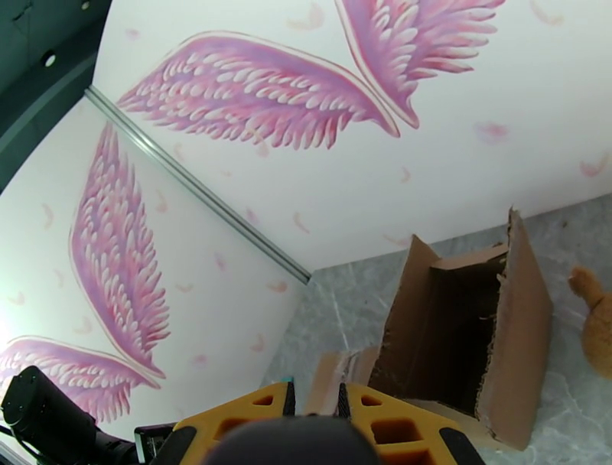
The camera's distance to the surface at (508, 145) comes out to 44.2 cm.
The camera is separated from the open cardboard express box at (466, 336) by 42.5 cm.
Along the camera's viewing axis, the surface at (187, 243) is 87.1 cm out.
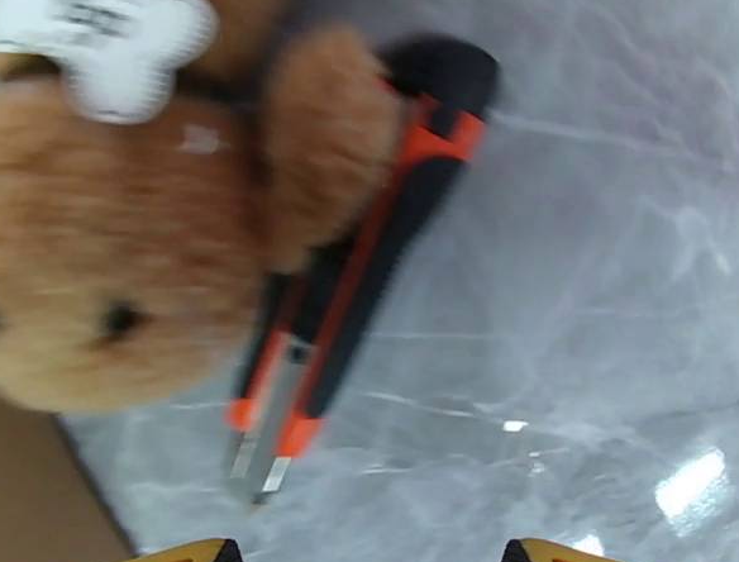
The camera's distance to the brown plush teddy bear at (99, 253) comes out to 10.3 cm.
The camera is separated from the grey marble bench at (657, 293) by 14.5 cm.
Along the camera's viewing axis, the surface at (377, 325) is 17.2 cm out.
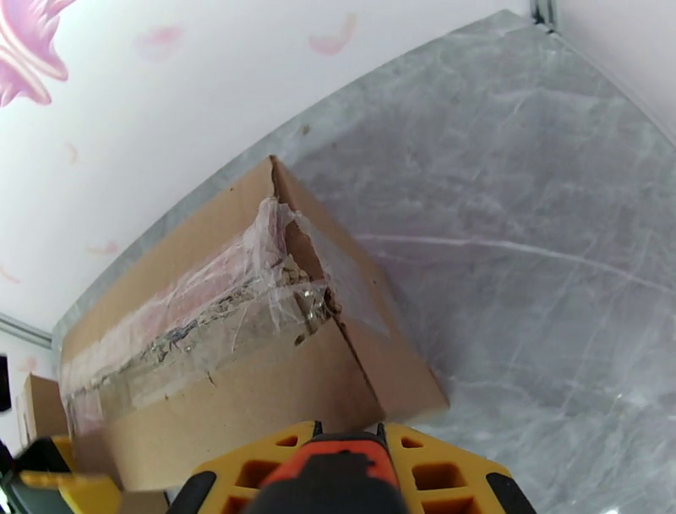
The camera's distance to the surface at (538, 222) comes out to 26.2 cm.
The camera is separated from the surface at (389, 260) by 30.7 cm.
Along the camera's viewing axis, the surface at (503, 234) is 27.2 cm out.
